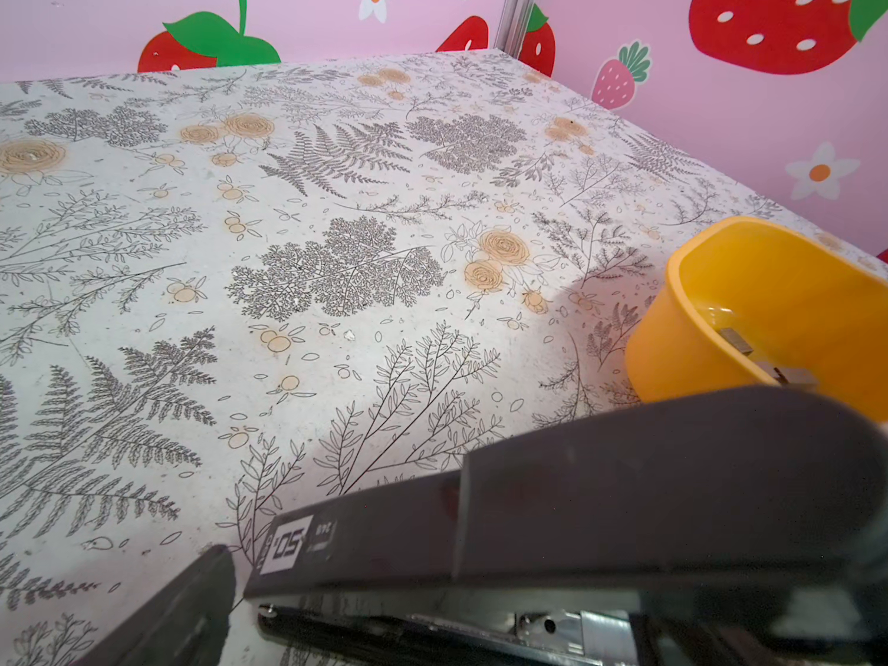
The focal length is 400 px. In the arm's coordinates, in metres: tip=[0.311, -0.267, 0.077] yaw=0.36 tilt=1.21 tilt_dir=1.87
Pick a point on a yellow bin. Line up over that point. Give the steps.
Yellow bin: pixel (819, 315)
Spot straight below the gripper: (399, 624)
Offset right in the picture ~ 0.271 m
Offset up in the picture ~ 0.158 m
Picture right, in the arm's axes = (cos(yaw), sin(yaw)) = (cos(0.36), sin(0.36)) = (0.936, 0.352)
Picture up, in the arm's axes = (-sin(yaw), cos(yaw)) = (-0.352, 0.936)
Move = offset right * picture right + offset up * picture up = 0.271 * (0.936, 0.352) + 0.158 * (-0.352, 0.936) = (0.198, 0.243) m
Goal = tip + move = (0.311, -0.267) + (0.198, 0.243) = (0.509, -0.024) m
Length of the move = sqrt(0.198**2 + 0.243**2) = 0.313 m
Lined up before the move (within 0.02 m)? 0.313 >= 0.02, so no
